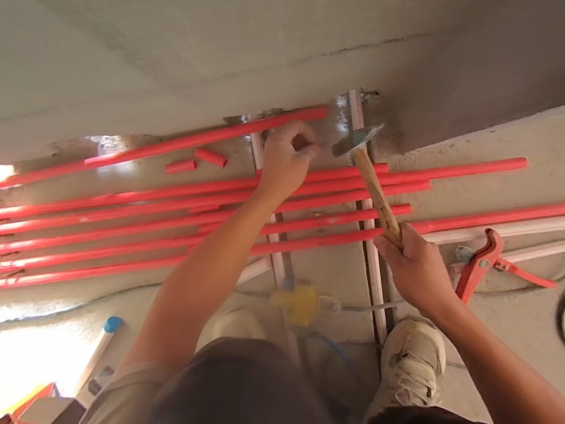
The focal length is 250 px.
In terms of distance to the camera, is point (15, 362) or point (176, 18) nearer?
point (176, 18)

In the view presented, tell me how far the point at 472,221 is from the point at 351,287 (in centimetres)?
25.7

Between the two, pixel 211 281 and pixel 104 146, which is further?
pixel 104 146

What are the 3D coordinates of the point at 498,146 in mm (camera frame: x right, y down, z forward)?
(399, -122, 453)

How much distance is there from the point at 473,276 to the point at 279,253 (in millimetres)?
355

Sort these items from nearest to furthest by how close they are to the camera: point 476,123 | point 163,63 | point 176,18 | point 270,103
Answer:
point 176,18 → point 163,63 → point 476,123 → point 270,103

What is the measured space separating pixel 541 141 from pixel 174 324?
0.669 metres

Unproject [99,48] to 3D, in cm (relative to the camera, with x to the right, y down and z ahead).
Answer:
(-14.6, -13.0, 19.5)

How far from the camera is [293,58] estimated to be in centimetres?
25.9

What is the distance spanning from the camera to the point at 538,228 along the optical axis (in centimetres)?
45.4

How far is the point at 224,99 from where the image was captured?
34.1 centimetres

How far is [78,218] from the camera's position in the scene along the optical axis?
1.626ft

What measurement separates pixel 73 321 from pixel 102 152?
0.396 metres

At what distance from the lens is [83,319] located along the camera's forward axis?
56.3 centimetres

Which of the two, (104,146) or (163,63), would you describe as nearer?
(163,63)

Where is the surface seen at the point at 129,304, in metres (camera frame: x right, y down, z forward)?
(-0.340, 0.205, 0.544)

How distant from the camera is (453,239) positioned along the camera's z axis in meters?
0.449

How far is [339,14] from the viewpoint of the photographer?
20.4 cm

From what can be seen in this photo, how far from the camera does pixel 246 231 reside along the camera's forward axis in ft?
1.188

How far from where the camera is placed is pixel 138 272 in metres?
0.528

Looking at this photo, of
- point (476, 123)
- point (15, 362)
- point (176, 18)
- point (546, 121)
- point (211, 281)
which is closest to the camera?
point (176, 18)

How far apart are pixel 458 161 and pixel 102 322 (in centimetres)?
82.4

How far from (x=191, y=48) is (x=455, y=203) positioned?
49.1 centimetres
